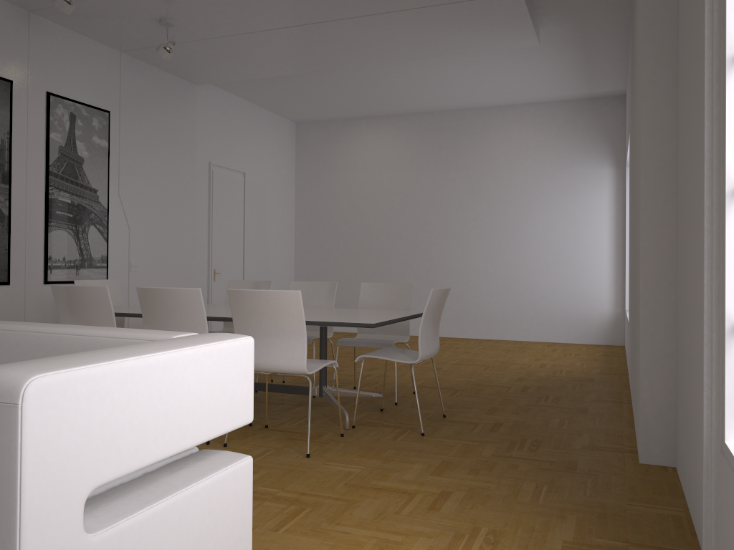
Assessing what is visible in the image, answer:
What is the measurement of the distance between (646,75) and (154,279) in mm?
5597

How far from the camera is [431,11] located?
5.60 metres

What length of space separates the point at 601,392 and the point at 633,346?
33.1 inches

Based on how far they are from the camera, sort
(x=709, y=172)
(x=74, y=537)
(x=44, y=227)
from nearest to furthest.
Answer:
(x=74, y=537), (x=709, y=172), (x=44, y=227)

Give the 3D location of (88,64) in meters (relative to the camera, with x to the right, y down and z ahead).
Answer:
(-2.77, -1.96, 6.33)

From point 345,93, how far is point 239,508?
7737 millimetres

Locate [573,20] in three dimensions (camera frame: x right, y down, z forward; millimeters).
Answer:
(2020, -2368, 6231)

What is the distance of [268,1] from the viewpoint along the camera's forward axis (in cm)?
543

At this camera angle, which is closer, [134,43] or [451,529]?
[451,529]

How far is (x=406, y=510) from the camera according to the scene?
276 cm

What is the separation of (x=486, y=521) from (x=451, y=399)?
2.46 m

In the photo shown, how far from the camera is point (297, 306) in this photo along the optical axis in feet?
11.6

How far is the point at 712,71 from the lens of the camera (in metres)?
2.04

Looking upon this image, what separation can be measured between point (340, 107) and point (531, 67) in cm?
310

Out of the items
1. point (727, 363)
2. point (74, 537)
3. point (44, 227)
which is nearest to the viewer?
point (74, 537)

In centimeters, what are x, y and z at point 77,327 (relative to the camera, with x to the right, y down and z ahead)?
(-92, 21, 201)

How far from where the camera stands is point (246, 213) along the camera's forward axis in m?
9.34

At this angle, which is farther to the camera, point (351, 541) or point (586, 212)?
point (586, 212)

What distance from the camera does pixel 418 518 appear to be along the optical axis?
8.76 feet

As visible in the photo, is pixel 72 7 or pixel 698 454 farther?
pixel 72 7

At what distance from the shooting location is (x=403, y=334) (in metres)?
5.35

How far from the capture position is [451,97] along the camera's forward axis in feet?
29.7

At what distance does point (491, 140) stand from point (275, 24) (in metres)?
4.53
